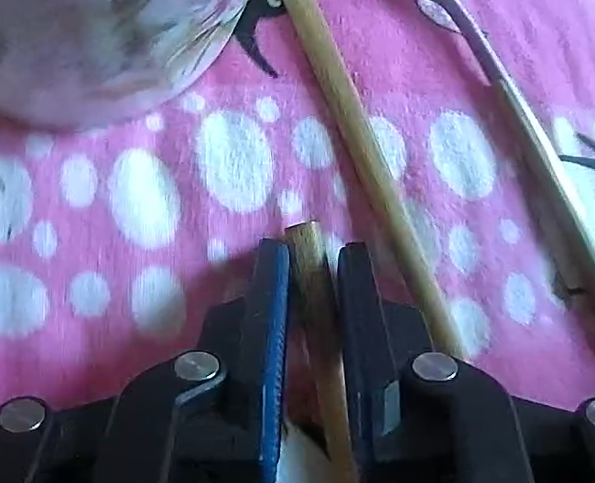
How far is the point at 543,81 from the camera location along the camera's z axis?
0.519 feet

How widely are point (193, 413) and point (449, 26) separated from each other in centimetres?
13.0

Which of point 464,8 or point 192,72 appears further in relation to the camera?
point 464,8

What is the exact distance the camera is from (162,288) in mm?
123

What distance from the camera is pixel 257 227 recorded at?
130mm

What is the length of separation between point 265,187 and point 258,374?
0.06 m

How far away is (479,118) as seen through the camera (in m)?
0.15

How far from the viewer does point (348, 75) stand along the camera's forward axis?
141 millimetres

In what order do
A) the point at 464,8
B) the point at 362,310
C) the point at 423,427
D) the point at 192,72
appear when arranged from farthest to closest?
1. the point at 464,8
2. the point at 192,72
3. the point at 362,310
4. the point at 423,427

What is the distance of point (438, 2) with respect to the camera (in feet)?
0.51

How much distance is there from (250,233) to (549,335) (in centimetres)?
8.4

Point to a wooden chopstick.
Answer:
[343,434]

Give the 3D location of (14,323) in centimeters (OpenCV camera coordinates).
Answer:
(-6.2, 2.1, 11.3)

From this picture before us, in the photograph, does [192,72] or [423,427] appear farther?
[192,72]

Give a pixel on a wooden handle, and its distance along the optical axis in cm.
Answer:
[500, 77], 15.0 cm

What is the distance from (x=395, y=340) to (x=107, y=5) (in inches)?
2.79

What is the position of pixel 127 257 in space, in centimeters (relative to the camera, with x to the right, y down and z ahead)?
(-3.8, 0.4, 12.2)

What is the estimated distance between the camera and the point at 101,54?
0.09 metres

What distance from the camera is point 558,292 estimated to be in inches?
5.71
